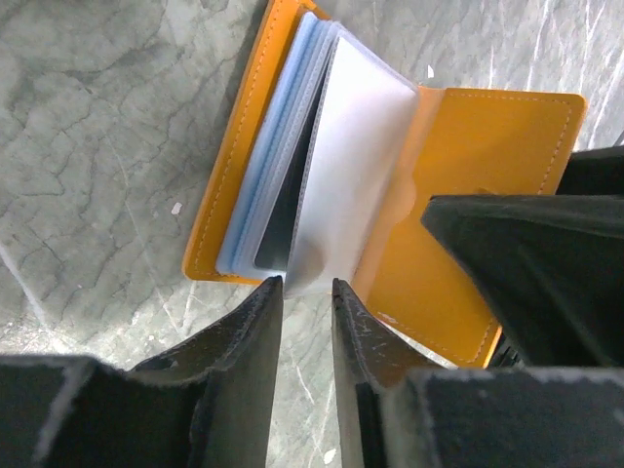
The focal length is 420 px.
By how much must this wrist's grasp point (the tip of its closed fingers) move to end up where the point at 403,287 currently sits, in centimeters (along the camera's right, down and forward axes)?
(3.9, 0.3, 2.2)

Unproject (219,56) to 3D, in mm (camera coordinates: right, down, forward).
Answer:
(-30, -57, 137)

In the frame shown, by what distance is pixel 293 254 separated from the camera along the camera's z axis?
0.156 metres

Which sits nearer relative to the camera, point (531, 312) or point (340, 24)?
point (531, 312)

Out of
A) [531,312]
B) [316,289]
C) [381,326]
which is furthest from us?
[316,289]

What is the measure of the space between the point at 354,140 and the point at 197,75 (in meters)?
0.064

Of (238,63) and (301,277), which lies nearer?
(238,63)

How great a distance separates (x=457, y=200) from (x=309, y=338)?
10.3 centimetres

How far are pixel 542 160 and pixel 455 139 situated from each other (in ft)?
0.111

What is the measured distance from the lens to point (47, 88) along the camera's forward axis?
0.112m

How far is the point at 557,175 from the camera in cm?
13.9

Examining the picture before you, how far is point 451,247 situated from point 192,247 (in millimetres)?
89

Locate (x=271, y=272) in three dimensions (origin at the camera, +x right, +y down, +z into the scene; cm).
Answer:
(-1.6, 1.5, 16.5)

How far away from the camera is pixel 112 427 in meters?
0.041

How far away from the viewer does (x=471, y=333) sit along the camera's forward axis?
15.1cm

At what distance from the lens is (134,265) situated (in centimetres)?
14.1

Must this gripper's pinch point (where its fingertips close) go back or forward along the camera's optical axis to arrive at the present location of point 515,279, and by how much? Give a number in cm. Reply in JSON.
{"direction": "back", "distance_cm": 2.0}

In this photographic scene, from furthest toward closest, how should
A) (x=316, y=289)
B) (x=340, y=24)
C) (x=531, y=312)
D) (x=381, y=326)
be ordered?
(x=316, y=289)
(x=340, y=24)
(x=531, y=312)
(x=381, y=326)

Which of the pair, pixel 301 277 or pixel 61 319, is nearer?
pixel 61 319

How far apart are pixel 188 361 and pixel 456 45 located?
196 millimetres

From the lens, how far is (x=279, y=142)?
0.495 ft

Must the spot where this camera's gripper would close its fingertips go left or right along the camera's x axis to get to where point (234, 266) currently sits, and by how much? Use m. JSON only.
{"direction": "left", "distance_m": 0.026}

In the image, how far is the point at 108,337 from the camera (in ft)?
0.469

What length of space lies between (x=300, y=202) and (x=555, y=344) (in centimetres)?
9.4

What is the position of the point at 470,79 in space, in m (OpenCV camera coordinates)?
(0.083, -0.081, 0.219)

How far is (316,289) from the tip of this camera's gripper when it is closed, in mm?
24

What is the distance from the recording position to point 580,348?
0.116 meters
